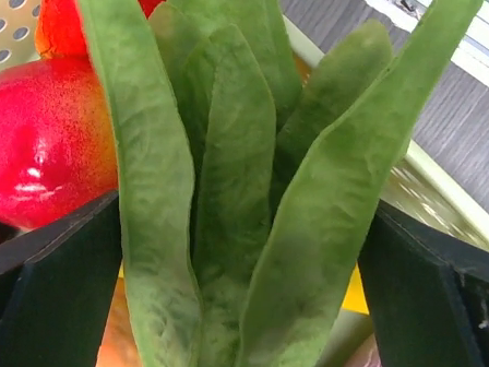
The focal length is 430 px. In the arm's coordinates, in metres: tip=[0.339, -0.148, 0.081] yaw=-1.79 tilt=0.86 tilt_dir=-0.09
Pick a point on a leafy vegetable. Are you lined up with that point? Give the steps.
Leafy vegetable: at (227, 155)
Going straight down, the gripper lands at: (237, 200)
Gap right in the picture ≈ 0.003 m
Gap up in the picture ≈ 0.017 m
Picture right, in the arm's axes = (cos(yaw), sin(yaw)) = (cos(-1.79), sin(-1.79)) = (-0.217, -0.976)
Picture up, in the arm's axes = (-sin(yaw), cos(yaw)) = (0.976, -0.217)
Move = gap right × picture right + gap up × picture up = 0.003 × (-0.217, -0.976) + 0.017 × (0.976, -0.217) = (0.016, -0.007) m
Target = tip + move = (0.339, -0.148) + (0.016, -0.007) = (0.355, -0.155) m
Distance to move = √(0.016² + (-0.007)²) = 0.017 m
Lined up (within 0.02 m)? 0.017 < 0.02, so yes
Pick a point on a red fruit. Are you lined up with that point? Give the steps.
Red fruit: at (32, 144)
Going straight down, the gripper lands at: (237, 200)
Gap right in the picture ≈ -0.076 m
Gap up in the picture ≈ 0.020 m
Picture right, in the arm's axes = (cos(yaw), sin(yaw)) = (cos(-1.79), sin(-1.79)) = (-0.217, -0.976)
Picture up, in the arm's axes = (-sin(yaw), cos(yaw)) = (0.976, -0.217)
Move = gap right × picture right + gap up × picture up = -0.076 × (-0.217, -0.976) + 0.020 × (0.976, -0.217) = (0.036, 0.070) m
Target = tip + move = (0.339, -0.148) + (0.036, 0.070) = (0.375, -0.078) m
Distance to move = √(0.036² + 0.070²) = 0.079 m
Lined up (within 0.02 m)? 0.079 ≥ 0.02, so no
